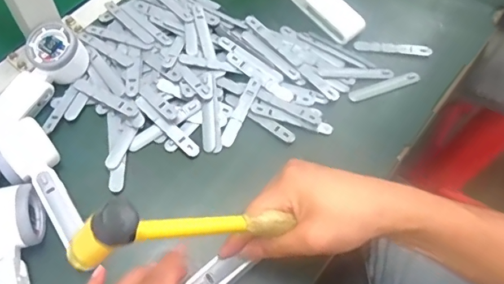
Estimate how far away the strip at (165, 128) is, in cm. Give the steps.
Opposite edges: (136, 98), (197, 155)
Real size ≈ 9.3 cm
Apparent size = √((197 - 136)² + (155 - 98)²) = 83 px
Focal length ≈ 450 px
Depth = focal length · real size / apparent size = 450 · 9.3 / 83 = 50.4 cm
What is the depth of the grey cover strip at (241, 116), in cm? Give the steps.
Opposite edges: (256, 79), (223, 147)
Real size ≈ 8.7 cm
Apparent size = √((256 - 223)² + (147 - 79)²) = 76 px
Depth = focal length · real size / apparent size = 450 · 8.7 / 76 = 51.5 cm
